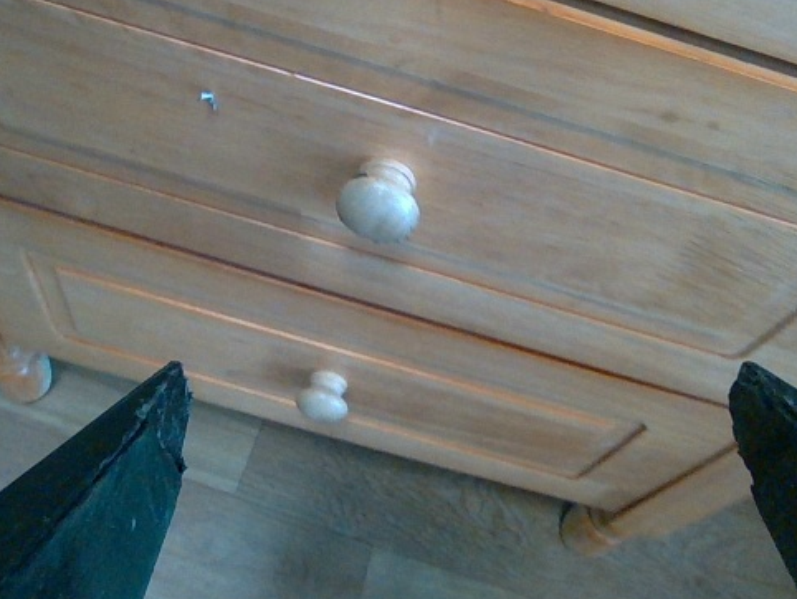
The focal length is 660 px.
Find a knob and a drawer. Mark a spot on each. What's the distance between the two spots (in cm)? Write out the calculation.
Knob: pixel (377, 206), depth ≈ 19.4 cm
Drawer: pixel (108, 301), depth ≈ 31.1 cm
Gap in the image plane ≈ 13.7 cm
Depth gap = 31.1 − 19.4 = 11.7 cm
Distance = √(gap in the image plane² + depth gap²) = √(13.7² + 11.7²) = 18.0 cm
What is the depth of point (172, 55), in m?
0.19
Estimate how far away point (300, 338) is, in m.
0.30
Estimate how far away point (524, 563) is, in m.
0.47
